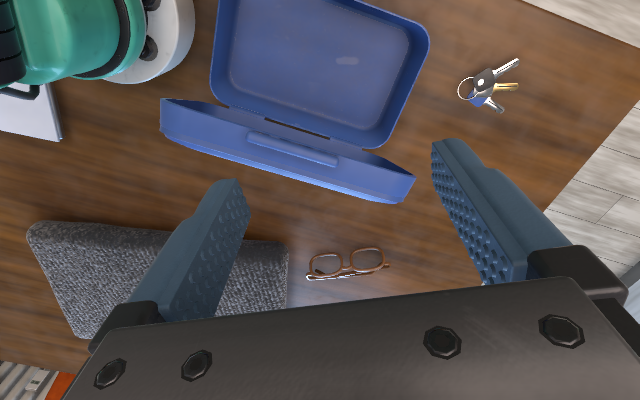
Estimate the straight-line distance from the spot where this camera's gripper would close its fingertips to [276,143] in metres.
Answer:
0.119

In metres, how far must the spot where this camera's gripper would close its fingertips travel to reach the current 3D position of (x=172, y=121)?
0.162

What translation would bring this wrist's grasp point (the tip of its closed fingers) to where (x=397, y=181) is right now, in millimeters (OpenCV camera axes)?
(55, -7, 128)

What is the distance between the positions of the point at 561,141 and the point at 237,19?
42.1 centimetres

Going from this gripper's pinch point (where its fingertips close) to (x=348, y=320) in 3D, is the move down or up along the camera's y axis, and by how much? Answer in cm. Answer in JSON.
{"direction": "down", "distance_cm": 2.5}

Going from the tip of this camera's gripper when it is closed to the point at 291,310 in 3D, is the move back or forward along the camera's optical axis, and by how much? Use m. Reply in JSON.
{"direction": "back", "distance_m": 0.068}

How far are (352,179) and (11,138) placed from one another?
0.487 meters

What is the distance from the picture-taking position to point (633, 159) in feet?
4.067

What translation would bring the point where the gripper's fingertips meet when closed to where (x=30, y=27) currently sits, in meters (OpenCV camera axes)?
(-0.187, -0.101, 0.081)

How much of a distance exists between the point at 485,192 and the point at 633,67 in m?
0.447

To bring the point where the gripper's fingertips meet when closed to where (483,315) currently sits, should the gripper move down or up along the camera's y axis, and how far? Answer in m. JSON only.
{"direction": "down", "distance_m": 0.023}

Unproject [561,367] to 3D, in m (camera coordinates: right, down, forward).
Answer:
(0.028, 0.019, 0.037)

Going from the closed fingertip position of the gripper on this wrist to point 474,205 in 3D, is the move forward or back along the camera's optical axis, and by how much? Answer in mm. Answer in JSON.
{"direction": "back", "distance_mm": 43}

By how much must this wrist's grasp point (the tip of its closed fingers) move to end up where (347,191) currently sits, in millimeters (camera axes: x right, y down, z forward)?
(16, 0, 133)

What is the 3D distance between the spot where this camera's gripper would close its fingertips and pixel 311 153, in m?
0.115

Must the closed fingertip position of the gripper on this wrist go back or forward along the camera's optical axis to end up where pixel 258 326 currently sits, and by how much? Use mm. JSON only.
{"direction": "back", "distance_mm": 70}

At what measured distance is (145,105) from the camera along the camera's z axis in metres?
0.406

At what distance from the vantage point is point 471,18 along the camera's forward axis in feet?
1.124

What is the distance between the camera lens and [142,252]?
1.588 feet

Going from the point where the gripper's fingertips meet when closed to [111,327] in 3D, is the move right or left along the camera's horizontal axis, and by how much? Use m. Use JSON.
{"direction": "left", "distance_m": 0.048}
